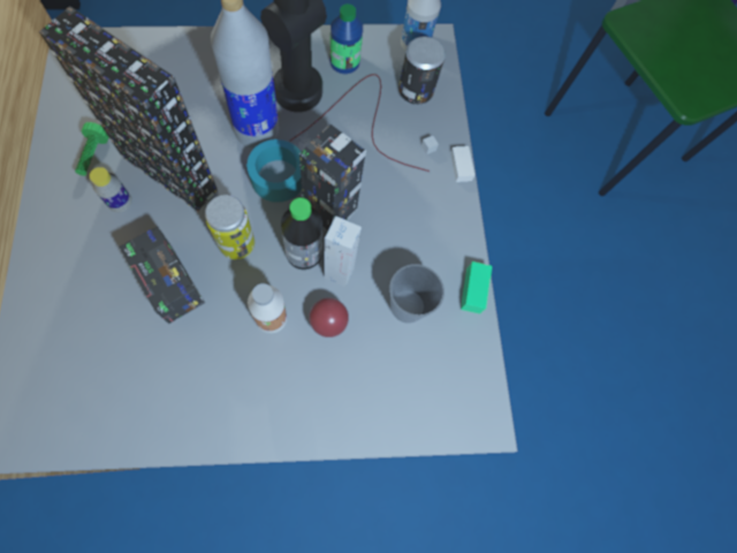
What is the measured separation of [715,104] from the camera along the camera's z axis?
1525mm

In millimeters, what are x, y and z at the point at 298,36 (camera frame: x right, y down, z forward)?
(-116, -397, 831)

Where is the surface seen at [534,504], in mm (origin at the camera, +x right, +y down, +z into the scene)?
(493, 679, 1551)

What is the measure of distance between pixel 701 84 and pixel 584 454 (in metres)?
1.149

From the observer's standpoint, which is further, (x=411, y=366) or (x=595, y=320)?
(x=595, y=320)

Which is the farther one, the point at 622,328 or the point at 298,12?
the point at 622,328

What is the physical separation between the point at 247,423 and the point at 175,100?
0.499 m

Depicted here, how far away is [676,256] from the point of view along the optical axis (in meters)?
1.875

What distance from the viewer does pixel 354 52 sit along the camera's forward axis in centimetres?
100.2

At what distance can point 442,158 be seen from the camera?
1.004 m

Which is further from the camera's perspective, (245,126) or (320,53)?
(320,53)

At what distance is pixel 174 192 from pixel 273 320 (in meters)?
0.329

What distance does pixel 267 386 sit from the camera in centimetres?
82.7

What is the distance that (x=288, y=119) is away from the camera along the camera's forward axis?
39.52 inches

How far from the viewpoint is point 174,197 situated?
925 mm

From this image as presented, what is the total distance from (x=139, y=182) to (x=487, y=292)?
0.667 metres

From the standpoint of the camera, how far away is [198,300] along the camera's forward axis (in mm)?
835

